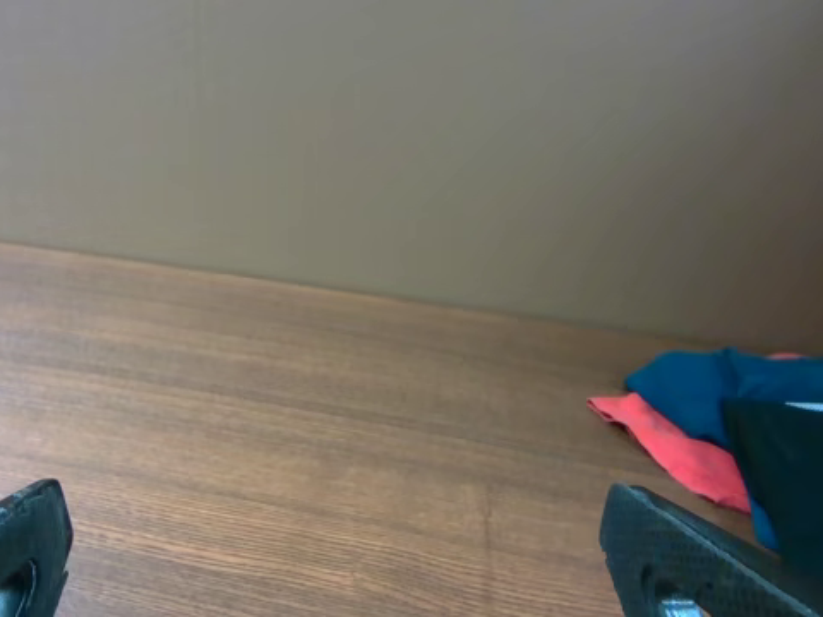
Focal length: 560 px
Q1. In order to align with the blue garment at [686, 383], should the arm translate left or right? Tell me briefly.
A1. The answer is right.

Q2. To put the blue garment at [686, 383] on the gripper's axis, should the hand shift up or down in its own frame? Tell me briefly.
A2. Move down.

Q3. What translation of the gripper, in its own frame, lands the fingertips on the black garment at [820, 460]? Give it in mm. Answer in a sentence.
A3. The gripper should go 296 mm to the right, 161 mm down and 206 mm forward.

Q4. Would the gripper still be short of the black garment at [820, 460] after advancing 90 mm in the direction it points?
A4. Yes.

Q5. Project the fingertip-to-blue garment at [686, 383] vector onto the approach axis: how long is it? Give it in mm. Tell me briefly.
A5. 310 mm along the approach axis.

